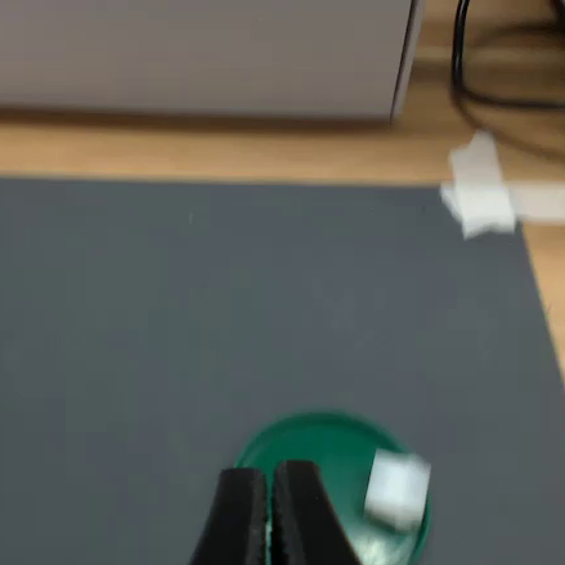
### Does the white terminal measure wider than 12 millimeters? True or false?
True

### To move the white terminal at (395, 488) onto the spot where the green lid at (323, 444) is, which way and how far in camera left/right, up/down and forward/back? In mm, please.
29 millimeters left; 15 millimeters up; 18 millimeters forward

